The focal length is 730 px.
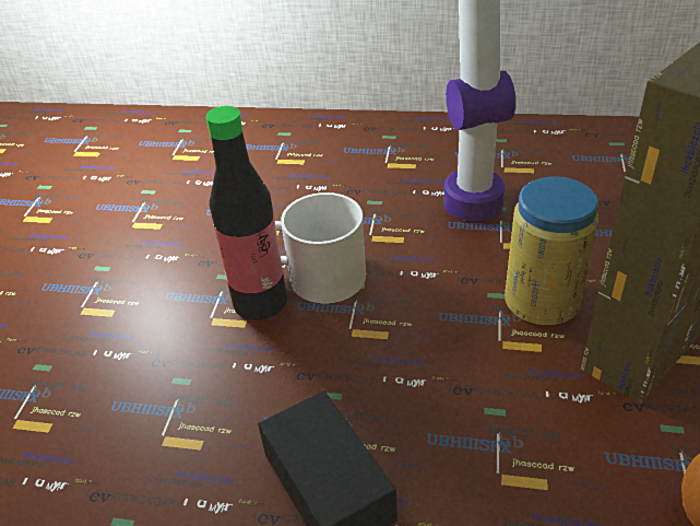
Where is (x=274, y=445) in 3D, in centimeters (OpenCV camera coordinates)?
(-6.2, 14.9, 59.5)

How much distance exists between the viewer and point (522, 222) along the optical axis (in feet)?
2.233

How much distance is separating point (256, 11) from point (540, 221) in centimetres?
55.3

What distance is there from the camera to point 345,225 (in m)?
0.810

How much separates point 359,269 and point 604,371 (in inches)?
10.36

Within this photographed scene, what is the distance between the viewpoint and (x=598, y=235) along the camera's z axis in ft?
2.758

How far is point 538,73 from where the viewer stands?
100.3 centimetres

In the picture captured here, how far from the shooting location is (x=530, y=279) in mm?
705

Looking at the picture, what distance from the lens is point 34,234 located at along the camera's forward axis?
907 mm

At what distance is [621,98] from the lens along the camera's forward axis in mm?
1009

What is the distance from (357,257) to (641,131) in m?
0.327

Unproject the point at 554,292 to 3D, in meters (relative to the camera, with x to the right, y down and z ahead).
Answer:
(0.196, 0.028, 0.705)

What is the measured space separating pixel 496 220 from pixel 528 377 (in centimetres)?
23.9

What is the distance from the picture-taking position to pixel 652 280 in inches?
22.92

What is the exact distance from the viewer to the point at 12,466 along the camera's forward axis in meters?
0.653

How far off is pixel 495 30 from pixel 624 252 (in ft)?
0.935

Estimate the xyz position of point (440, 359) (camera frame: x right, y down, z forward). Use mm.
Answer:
(89, 94, 718)
